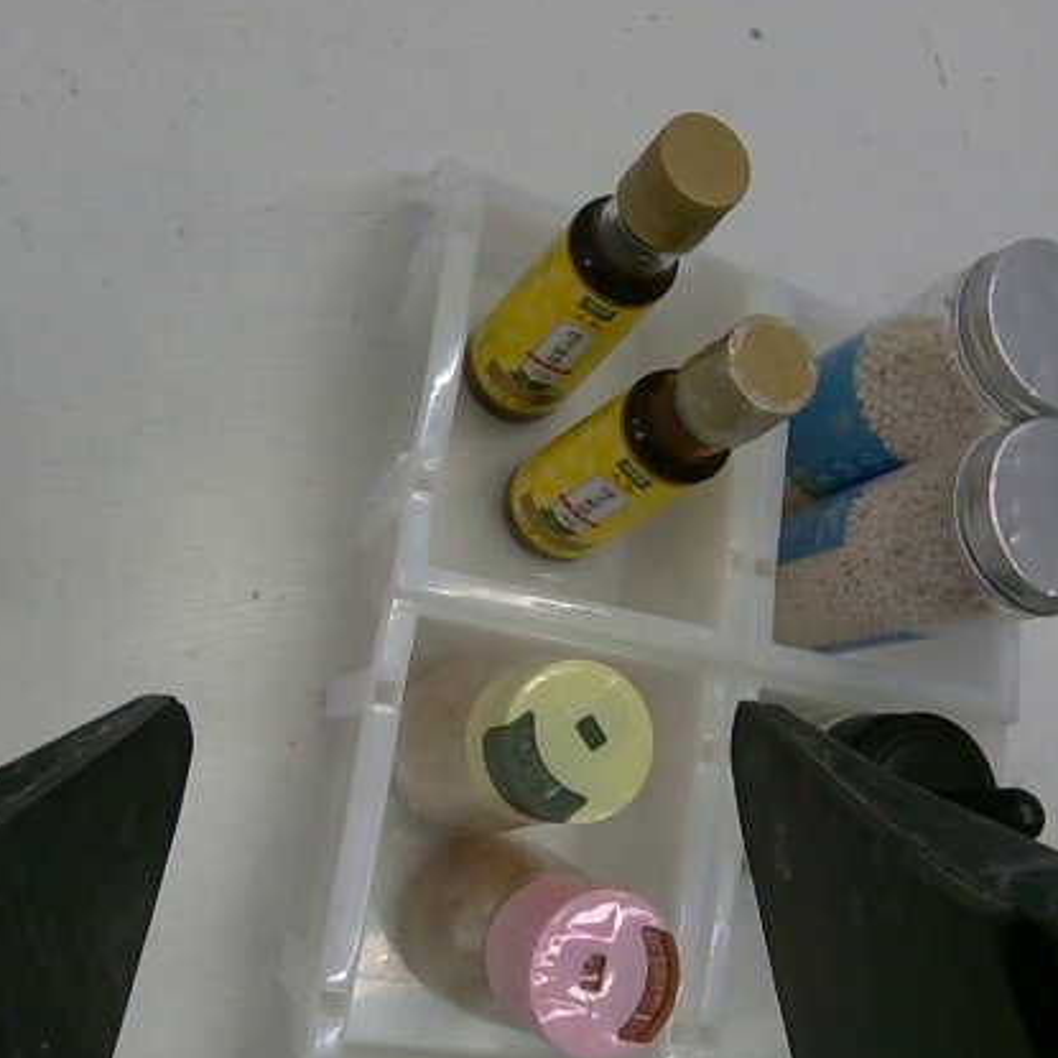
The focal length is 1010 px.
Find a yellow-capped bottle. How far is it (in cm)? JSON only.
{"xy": [602, 274], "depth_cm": 30.0}
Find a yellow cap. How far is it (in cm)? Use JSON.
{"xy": [681, 184], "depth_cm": 26.1}
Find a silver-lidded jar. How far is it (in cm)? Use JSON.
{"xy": [1015, 337], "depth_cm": 29.7}
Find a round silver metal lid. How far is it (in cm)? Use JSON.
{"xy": [1046, 511], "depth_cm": 28.9}
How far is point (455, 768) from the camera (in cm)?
30.5
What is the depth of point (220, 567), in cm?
36.2
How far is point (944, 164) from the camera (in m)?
0.505
